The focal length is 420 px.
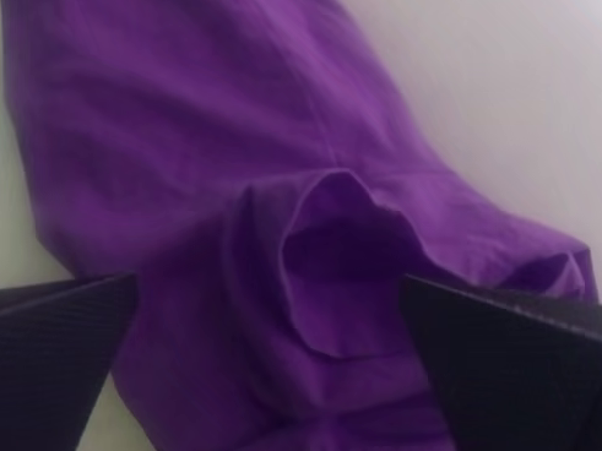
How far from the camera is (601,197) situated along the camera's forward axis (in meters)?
0.21

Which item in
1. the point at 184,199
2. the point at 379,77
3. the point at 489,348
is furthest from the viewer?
the point at 379,77

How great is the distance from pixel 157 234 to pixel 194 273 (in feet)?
0.06

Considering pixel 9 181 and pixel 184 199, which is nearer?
pixel 184 199

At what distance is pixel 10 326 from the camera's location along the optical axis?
2.09 inches

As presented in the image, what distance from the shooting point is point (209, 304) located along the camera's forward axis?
0.477 feet

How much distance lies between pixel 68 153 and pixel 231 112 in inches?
2.81

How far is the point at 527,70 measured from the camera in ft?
0.71

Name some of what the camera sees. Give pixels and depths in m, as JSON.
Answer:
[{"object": "t-shirt", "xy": [162, 106], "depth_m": 0.153}]

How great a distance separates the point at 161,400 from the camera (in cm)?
14.8

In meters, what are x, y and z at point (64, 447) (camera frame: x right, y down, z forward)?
(-0.047, 0.048, 0.068)

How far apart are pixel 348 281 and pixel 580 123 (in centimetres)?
19.1

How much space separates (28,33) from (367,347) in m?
0.21

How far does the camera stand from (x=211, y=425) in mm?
141

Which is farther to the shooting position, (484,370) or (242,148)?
(242,148)

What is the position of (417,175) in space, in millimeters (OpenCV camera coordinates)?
(45, -18, 157)

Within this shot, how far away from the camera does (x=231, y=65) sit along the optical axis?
0.531 ft

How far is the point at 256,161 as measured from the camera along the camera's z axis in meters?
0.15
